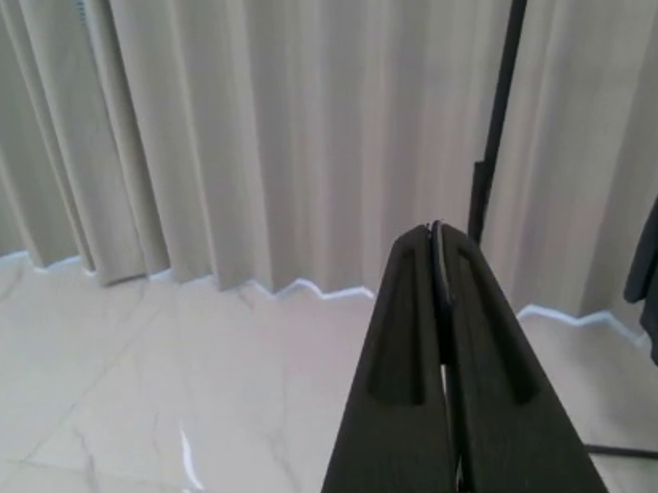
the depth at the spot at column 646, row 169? 1.34 m.
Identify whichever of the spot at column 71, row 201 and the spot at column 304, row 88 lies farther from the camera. The spot at column 71, row 201.
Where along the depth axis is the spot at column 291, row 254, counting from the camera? 1.74 m.
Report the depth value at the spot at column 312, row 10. 1.34 m.
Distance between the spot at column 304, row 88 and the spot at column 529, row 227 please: 0.76 m.
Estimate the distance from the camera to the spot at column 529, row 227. 1.49 m.
